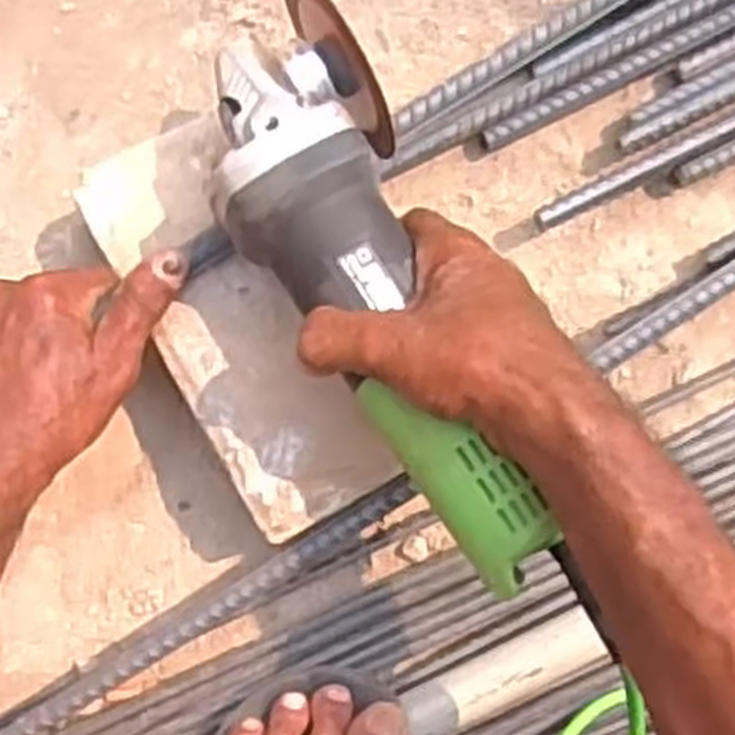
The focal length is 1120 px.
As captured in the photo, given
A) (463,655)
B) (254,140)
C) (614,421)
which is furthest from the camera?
(463,655)

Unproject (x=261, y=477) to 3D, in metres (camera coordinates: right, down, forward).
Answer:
(-0.052, 0.054, 0.557)

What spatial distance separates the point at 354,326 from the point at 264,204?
73 millimetres

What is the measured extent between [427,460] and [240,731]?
0.671ft

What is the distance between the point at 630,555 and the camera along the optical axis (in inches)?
14.79

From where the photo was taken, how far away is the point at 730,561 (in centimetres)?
36.8

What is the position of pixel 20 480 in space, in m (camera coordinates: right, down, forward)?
(-0.145, 0.047, 0.481)

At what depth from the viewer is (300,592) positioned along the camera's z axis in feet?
2.094

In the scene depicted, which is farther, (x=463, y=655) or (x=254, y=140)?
(x=463, y=655)

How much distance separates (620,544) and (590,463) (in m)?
0.030

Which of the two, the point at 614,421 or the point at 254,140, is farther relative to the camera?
the point at 254,140

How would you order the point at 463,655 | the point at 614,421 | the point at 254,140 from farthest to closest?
the point at 463,655 > the point at 254,140 > the point at 614,421

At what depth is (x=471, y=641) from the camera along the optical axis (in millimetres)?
628

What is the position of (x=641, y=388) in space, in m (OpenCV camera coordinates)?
(0.160, 0.012, 0.641)

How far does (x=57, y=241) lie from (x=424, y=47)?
24.1 centimetres

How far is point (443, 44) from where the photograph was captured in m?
0.661

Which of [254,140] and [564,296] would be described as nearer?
[254,140]

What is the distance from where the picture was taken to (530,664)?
0.599m

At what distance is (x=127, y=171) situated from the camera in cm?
57.3

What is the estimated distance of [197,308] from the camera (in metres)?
0.563

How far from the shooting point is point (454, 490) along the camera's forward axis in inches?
18.09

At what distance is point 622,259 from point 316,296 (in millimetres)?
250

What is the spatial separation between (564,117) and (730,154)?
0.099 m
